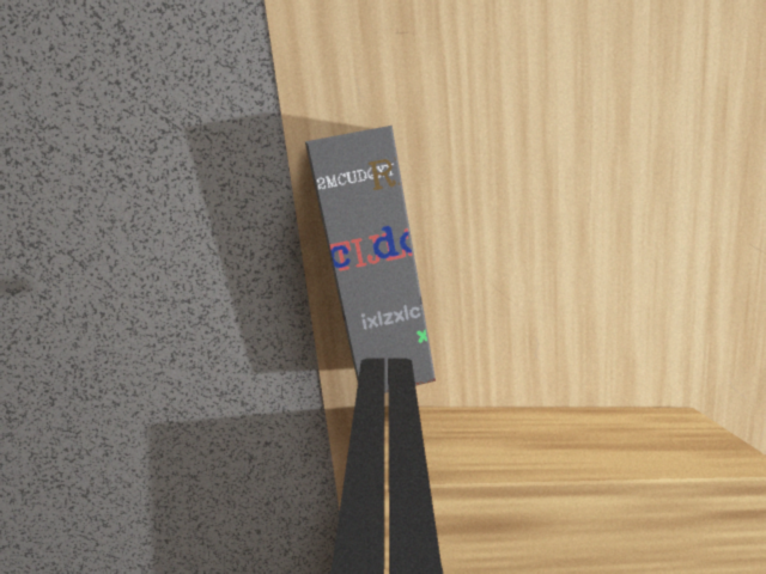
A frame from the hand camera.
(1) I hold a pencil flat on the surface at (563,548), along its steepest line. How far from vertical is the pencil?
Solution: 90°.
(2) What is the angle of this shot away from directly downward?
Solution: 17°.
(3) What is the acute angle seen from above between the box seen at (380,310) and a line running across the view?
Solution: 79°.
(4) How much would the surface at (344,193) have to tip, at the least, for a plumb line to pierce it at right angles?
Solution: 0°.
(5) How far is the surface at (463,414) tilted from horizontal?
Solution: 90°.
